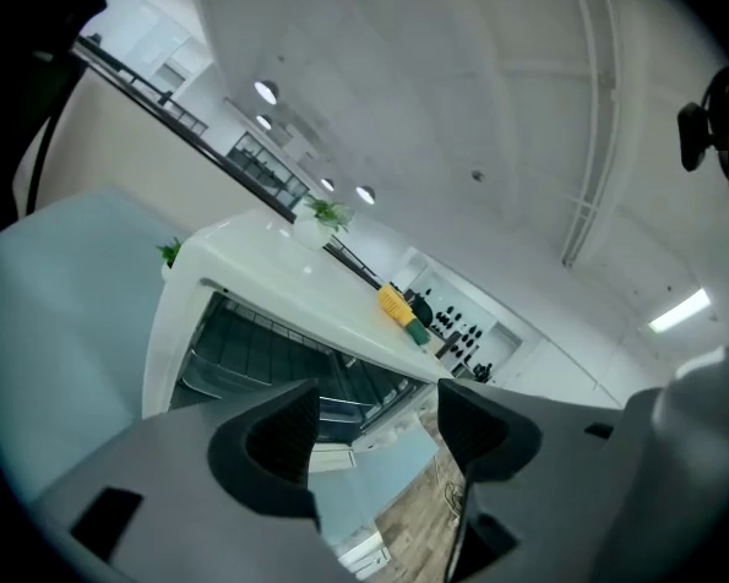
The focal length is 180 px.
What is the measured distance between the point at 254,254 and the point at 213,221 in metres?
0.600

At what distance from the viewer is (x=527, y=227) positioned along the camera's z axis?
8.303 feet

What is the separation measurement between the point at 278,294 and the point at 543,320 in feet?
11.399

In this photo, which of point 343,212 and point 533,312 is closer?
point 343,212

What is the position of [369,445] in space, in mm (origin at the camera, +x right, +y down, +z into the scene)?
(6, 314, 314)

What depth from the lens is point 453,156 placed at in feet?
8.356

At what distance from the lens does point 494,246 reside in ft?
9.640

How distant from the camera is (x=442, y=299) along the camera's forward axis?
203.92 inches

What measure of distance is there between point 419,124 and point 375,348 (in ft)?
12.192

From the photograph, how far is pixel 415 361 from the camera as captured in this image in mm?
216

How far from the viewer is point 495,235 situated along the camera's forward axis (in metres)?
2.973

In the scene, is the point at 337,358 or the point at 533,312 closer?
the point at 337,358

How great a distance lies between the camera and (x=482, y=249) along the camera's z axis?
307.1cm

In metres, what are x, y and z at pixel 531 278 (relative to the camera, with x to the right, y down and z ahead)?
(2.764, -0.215, 2.412)

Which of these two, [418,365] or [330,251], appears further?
[330,251]

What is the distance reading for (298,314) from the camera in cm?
12.0

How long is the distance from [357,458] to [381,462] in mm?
79

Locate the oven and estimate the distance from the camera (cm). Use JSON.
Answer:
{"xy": [266, 284], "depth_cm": 10.6}
